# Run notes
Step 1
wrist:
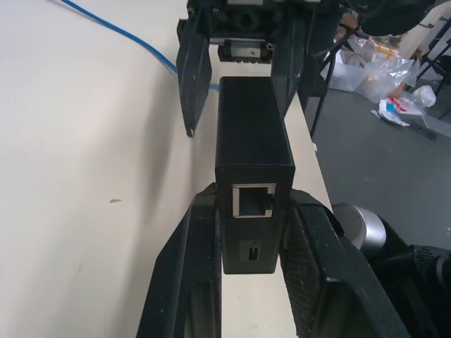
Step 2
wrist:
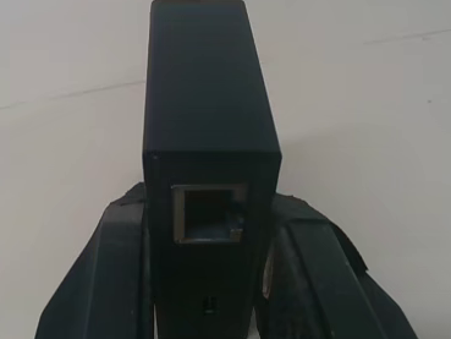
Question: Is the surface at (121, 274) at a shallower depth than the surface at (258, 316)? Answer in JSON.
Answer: {"value": true}

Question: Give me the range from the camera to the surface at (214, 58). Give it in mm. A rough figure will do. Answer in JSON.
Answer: {"value_mm": 88}

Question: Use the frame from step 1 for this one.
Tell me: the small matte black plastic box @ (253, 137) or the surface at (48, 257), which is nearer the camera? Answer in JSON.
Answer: {"value": "small matte black plastic box @ (253, 137)"}

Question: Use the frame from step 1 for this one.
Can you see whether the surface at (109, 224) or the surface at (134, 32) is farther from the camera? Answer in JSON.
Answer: {"value": "surface at (134, 32)"}

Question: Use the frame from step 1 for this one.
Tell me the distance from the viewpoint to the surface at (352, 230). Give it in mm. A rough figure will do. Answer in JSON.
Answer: {"value_mm": 392}

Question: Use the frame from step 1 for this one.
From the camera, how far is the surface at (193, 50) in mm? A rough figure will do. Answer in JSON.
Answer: {"value_mm": 162}

